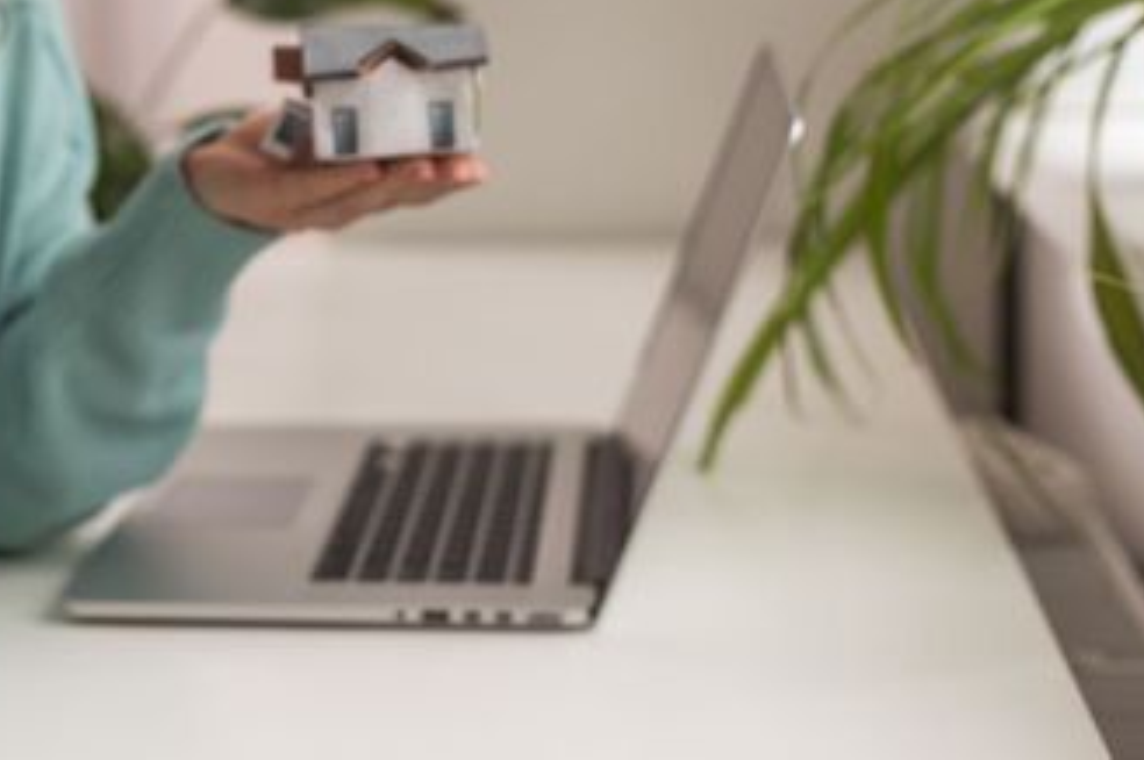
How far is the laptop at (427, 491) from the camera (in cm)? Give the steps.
Edges: (62, 617), (797, 113)
Actual span: about 42.9 cm
Span in the image = sqrt((797 - 62)^2 + (617 - 113)^2) = 891 px
Focal length: about 2800 px
Depth = focal length * actual span / span in the image = 2800 * 42.9 / 891 = 134.8 cm
